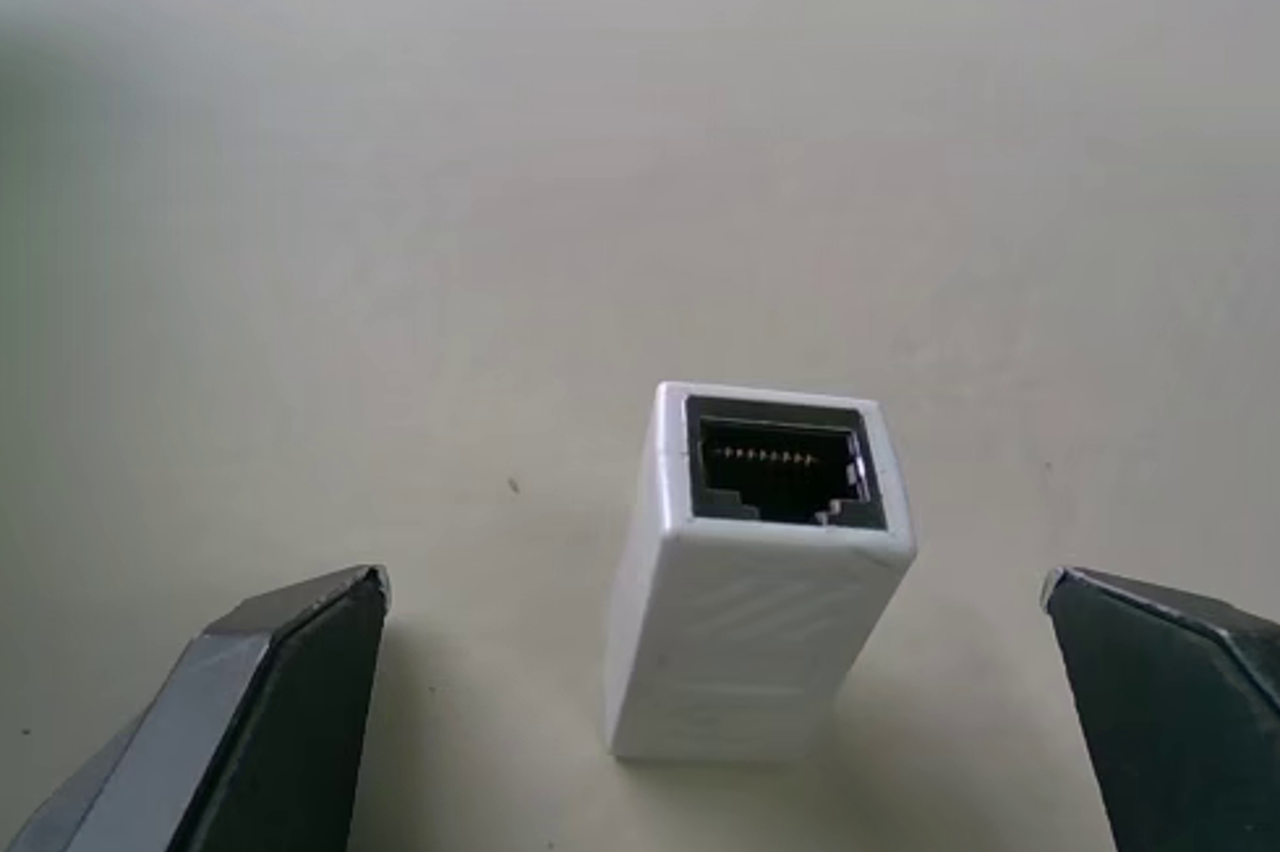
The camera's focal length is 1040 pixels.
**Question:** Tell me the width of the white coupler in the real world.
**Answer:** About 2.4 centimetres.

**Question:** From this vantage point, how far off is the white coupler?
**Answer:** About 8.5 centimetres.

